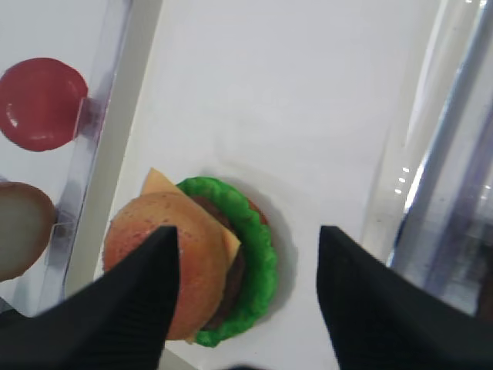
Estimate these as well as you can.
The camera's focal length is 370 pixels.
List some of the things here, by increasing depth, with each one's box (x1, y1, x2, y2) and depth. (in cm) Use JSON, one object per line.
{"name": "brown round object", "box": [103, 193, 228, 340], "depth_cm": 22.3}
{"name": "clear plastic container", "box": [364, 2, 493, 321], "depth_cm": 22.7}
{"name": "toy hamburger", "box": [103, 169, 277, 347], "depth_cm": 24.3}
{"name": "red round object", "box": [0, 58, 88, 152], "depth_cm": 31.8}
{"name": "brown round object", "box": [0, 182, 55, 281], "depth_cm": 35.2}
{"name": "clear plastic container", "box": [0, 0, 132, 316], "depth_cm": 37.4}

